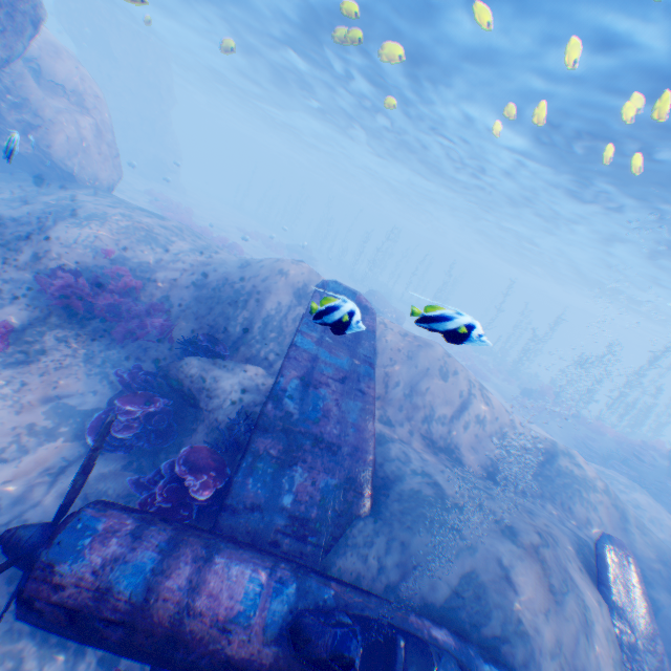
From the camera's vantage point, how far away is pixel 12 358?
7.18 m

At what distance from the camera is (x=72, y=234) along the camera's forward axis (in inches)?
412

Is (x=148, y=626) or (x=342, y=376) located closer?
(x=148, y=626)

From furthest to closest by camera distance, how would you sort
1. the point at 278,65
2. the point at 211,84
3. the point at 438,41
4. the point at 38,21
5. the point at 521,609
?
the point at 211,84 → the point at 278,65 → the point at 438,41 → the point at 38,21 → the point at 521,609

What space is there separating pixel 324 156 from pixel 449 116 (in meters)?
35.6

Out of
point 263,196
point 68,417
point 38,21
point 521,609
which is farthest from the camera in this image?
point 263,196

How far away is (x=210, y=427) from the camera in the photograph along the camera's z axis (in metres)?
7.04

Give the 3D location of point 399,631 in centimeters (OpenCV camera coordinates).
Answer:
(96, 442, 500)

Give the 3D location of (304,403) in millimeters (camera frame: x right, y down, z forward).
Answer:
(-624, 1364, 6770)

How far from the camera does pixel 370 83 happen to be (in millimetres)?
18844

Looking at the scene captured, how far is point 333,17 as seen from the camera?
47.8 feet

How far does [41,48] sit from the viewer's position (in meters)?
13.7

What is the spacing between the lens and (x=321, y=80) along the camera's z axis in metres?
22.1

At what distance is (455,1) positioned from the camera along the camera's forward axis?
34.3 feet

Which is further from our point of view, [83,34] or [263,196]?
[263,196]

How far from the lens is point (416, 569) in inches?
215

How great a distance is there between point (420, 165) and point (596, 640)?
30773mm

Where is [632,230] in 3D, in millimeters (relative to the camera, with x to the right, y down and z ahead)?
(17483, -6198, 19734)

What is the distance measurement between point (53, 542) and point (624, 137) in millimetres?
19095

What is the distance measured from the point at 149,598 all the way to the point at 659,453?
2574 cm

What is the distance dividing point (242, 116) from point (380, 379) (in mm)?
58016

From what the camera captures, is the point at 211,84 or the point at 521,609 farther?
the point at 211,84

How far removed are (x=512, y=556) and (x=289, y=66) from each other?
28263 millimetres
